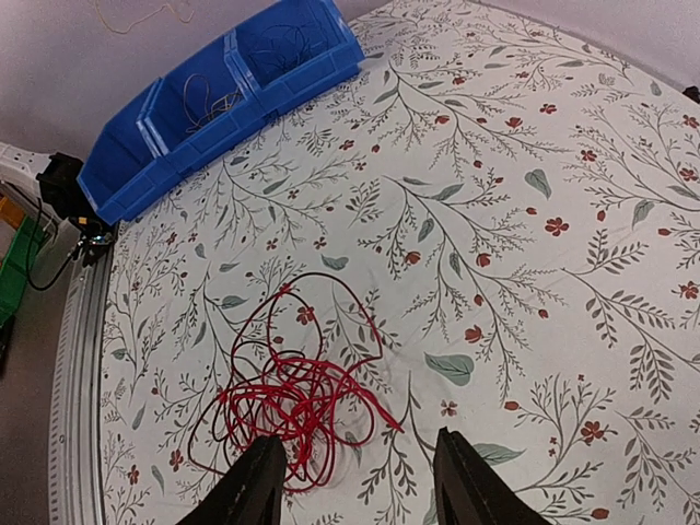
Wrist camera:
How much distance separates the camera from the spot at pixel (375, 92)?
Answer:
0.431 m
what is distance of the spot at pixel (489, 16) to the camera
Answer:
0.447 m
Along the viewing direction, how far away is the spot at pixel (364, 511)?
Answer:
0.188 m
How far away does the spot at pixel (296, 31) sit from the point where this was shot?
Answer:
0.581 m
please estimate depth for the spot at pixel (607, 106)
Answer:
0.275 m
